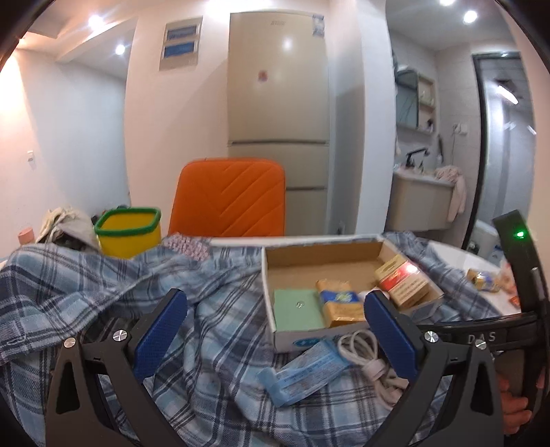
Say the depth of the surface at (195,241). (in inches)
16.8 inches
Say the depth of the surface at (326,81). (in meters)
0.888 meters
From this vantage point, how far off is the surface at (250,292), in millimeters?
312 millimeters
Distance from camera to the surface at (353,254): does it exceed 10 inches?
yes
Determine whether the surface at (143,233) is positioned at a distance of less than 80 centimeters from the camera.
yes
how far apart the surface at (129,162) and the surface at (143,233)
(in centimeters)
150.7 centimeters
